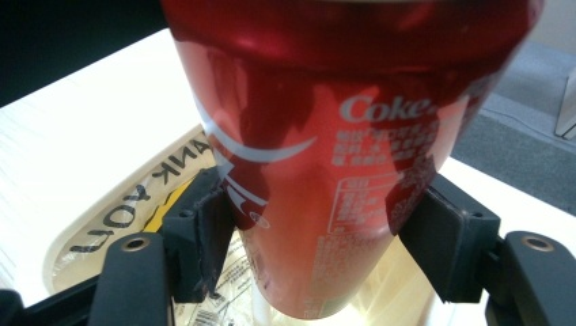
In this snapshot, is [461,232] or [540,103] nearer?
[461,232]

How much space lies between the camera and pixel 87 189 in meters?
0.31

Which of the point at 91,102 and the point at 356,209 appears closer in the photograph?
the point at 356,209

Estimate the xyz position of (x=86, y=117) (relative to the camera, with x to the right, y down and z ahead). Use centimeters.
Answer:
(-25.4, -5.7, 37.0)

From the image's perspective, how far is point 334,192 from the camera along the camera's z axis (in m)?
0.06

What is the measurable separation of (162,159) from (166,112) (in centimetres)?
24.4

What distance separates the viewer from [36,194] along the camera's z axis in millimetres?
302

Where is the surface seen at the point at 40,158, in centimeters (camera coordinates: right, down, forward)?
(-27.8, -0.5, 32.9)

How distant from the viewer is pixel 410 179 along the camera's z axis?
59 mm

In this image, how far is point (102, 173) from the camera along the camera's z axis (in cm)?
32.2

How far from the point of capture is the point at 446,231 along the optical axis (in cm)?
7.4

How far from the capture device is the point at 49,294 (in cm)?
11.9

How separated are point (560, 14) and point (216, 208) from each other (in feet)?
5.00

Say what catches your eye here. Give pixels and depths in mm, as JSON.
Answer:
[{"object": "red Coke can", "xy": [325, 156], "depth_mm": 51}, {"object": "tub", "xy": [75, 224], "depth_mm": 134}]

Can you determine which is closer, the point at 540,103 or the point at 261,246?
the point at 261,246

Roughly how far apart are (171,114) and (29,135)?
0.16m

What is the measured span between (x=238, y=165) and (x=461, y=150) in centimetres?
138.9

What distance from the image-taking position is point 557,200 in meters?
1.10
